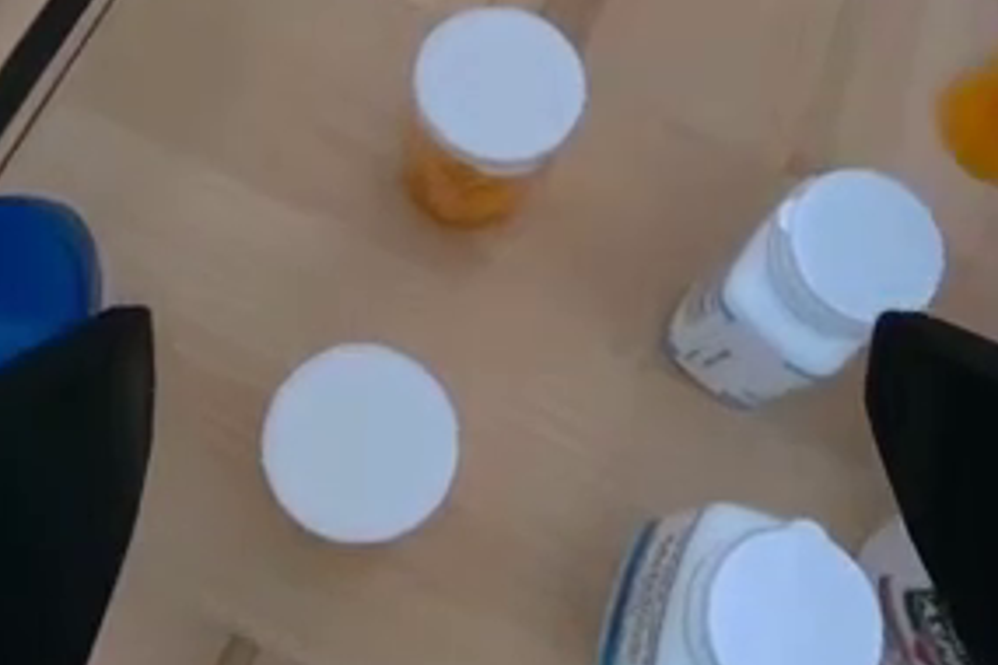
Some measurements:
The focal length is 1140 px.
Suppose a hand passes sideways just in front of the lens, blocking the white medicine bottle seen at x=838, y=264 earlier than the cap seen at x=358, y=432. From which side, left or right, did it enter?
right
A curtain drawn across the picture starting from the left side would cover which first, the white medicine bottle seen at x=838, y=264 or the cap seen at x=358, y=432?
the cap
